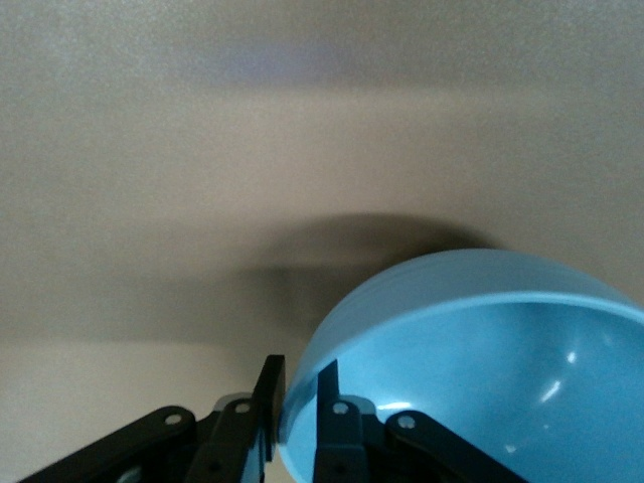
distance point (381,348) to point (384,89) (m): 0.108
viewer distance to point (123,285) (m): 0.164
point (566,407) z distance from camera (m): 0.156
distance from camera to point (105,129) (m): 0.129
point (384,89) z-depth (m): 0.121
